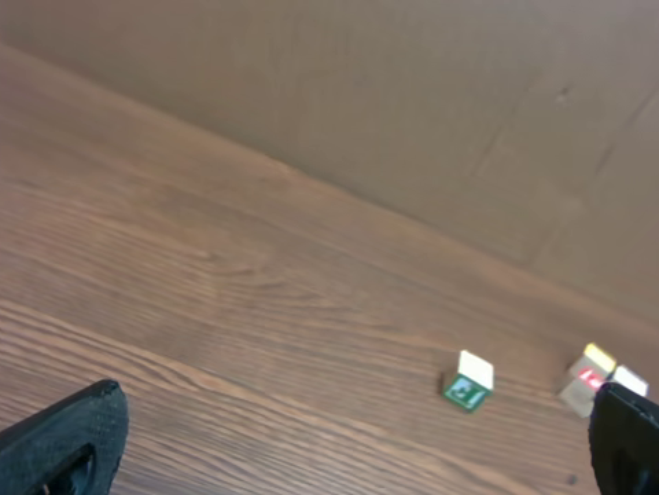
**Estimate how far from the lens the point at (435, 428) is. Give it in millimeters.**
323 millimeters.

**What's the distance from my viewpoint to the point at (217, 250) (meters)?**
0.397 meters.

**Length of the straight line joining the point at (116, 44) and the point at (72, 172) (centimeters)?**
26.8 centimeters.

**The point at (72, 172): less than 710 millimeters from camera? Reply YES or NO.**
YES.

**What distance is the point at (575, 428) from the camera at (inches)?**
15.2 inches.

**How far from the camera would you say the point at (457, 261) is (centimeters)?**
56.9 centimeters.

